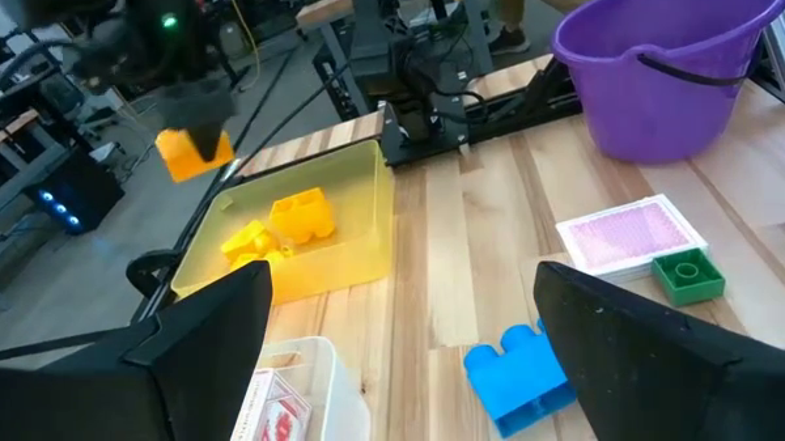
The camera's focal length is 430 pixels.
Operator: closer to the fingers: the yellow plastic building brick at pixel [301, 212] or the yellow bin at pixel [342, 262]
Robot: yellow bin
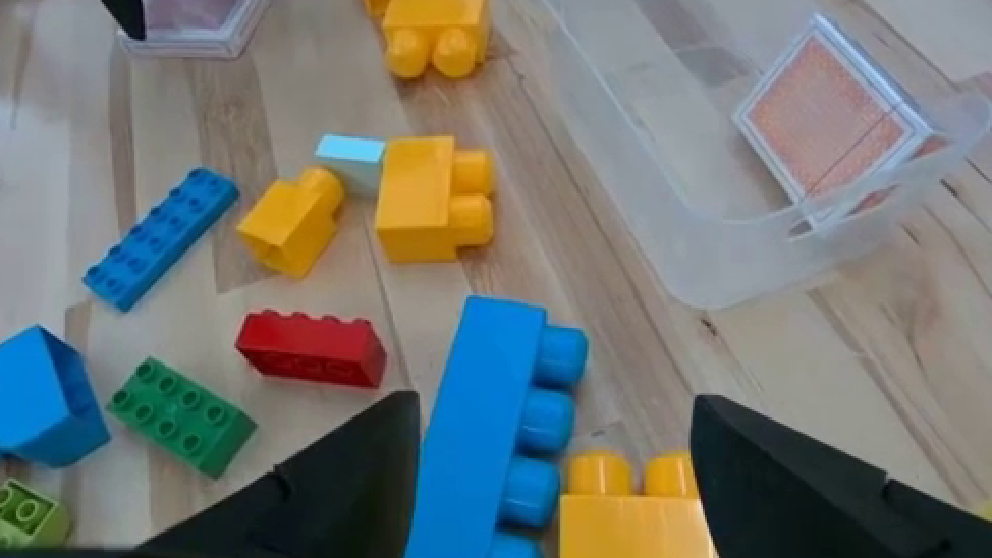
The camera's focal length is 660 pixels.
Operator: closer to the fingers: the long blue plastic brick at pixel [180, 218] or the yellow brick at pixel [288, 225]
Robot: yellow brick
